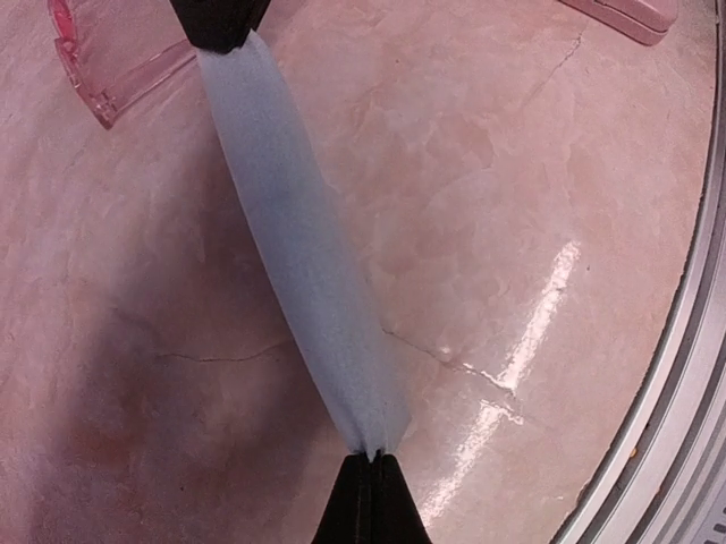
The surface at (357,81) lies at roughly 0.18m from the camera.
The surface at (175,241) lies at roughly 0.17m from the camera.
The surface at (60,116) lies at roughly 0.19m from the camera.
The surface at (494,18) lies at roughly 0.18m from the camera.
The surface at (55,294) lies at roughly 0.17m from the camera.
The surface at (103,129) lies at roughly 0.18m from the camera.
